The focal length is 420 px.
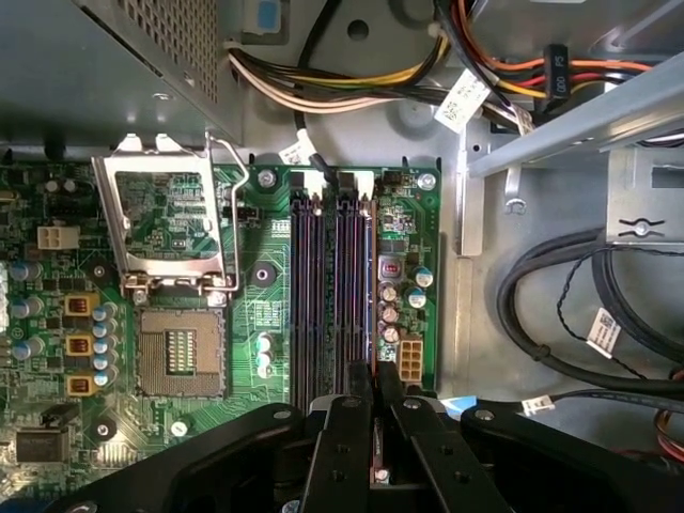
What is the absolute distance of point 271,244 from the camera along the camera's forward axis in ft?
0.627

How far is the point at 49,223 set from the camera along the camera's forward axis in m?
0.189

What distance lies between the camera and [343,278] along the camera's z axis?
18.7cm

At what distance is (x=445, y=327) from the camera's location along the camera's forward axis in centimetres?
20.6

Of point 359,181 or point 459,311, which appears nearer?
point 359,181

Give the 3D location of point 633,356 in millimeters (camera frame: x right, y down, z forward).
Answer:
(143, 47, 206)

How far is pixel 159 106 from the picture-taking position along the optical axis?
13.1 cm

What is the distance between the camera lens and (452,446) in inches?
3.62

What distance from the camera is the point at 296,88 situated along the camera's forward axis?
0.603 ft

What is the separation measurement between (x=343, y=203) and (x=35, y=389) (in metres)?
0.167

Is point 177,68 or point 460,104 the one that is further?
point 460,104

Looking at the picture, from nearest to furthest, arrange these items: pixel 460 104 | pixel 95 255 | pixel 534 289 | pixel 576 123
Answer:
pixel 576 123
pixel 460 104
pixel 95 255
pixel 534 289

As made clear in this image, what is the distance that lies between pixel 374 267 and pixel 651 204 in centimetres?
10.5

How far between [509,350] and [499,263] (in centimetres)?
4.4

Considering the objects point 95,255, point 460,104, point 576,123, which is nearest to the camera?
point 576,123

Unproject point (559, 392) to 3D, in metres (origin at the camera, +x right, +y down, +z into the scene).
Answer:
(0.108, 0.066, 0.210)

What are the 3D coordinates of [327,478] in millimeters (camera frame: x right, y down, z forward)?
(-3, 41, 80)

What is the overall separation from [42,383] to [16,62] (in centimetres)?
15.5

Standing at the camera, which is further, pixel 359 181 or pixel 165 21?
pixel 359 181

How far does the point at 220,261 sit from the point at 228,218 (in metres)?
0.019

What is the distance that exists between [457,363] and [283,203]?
116 mm

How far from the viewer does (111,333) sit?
19.2cm

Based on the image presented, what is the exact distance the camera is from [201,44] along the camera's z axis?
139mm
